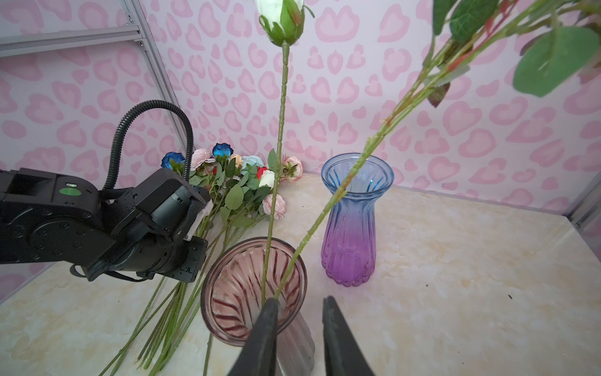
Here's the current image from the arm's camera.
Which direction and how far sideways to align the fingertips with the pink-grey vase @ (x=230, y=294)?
6.7 centimetres to the left
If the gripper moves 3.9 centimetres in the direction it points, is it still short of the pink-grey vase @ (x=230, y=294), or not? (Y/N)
Y
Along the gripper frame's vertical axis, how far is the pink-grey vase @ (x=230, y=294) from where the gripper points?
9.7 centimetres down
